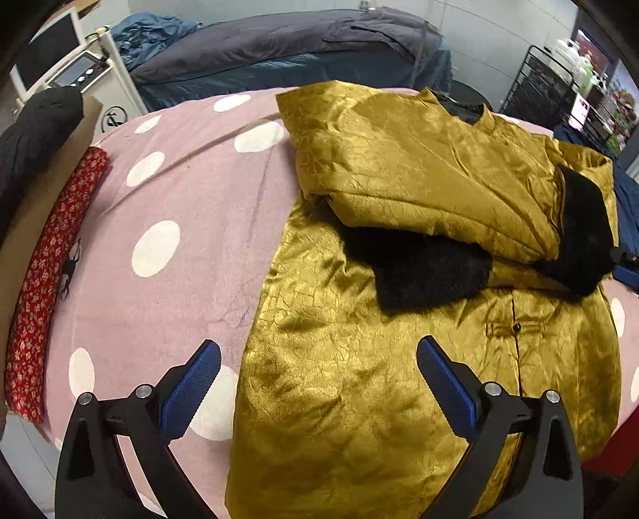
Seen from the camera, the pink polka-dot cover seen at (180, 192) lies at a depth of 0.261 m.
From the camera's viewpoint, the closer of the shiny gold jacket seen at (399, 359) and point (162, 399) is point (162, 399).
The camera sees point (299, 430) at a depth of 0.133 m.
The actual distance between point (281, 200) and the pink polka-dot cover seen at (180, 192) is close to 0.140 m.
